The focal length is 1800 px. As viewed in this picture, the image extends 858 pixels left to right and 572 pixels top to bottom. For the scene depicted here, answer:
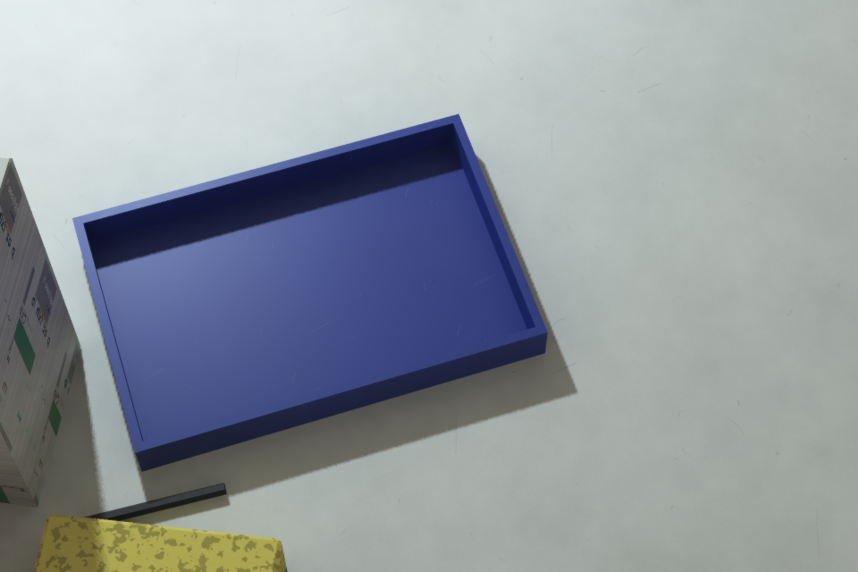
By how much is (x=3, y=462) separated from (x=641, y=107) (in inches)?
15.12

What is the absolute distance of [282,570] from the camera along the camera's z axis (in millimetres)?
815

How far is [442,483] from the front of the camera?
855 millimetres

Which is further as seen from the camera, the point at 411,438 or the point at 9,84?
the point at 9,84

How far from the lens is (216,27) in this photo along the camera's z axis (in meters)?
0.989

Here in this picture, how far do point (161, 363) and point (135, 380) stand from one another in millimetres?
15

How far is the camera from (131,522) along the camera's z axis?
0.845 metres

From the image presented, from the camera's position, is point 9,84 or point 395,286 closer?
point 395,286

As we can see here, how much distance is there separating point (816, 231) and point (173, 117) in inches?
13.48

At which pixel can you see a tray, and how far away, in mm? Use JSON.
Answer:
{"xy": [306, 290], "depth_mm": 903}

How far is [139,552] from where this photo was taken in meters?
0.800

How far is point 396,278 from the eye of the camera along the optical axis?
0.907m

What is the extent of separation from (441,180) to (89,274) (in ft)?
0.615

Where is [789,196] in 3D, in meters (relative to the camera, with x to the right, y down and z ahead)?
(0.187, -0.047, 0.934)

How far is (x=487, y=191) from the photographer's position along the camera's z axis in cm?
91.0

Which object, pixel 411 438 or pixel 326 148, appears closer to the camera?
pixel 411 438

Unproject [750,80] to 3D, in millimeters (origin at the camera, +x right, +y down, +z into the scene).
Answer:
(173, -111, 971)

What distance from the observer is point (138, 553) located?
800 mm
